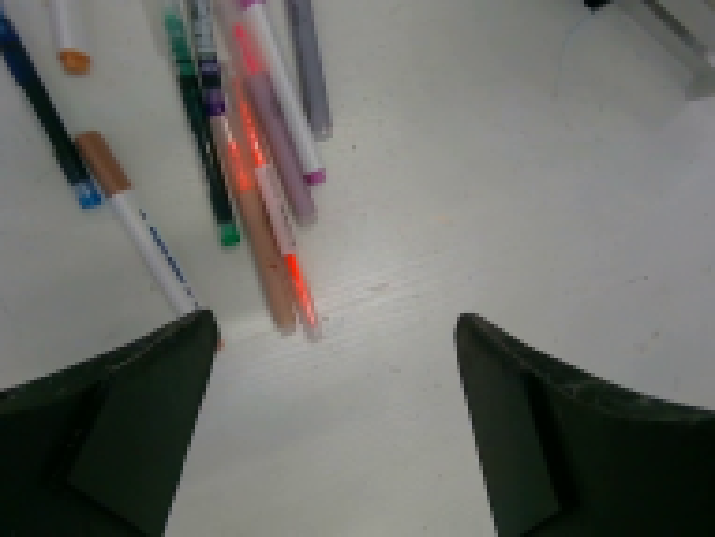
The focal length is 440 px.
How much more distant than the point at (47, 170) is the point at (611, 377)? 4.9 inches
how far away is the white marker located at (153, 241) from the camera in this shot 8.7 inches
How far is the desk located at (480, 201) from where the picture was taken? 10.9 inches
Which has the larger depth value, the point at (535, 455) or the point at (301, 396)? the point at (301, 396)
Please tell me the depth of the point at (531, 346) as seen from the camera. 12.0 inches
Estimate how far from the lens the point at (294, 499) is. 10.4 inches
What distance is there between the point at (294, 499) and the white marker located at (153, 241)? 6.8 inches
